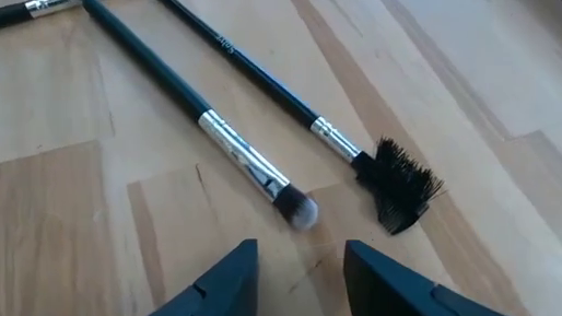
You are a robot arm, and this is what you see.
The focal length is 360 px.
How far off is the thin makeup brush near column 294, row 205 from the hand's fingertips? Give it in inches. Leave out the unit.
0.6
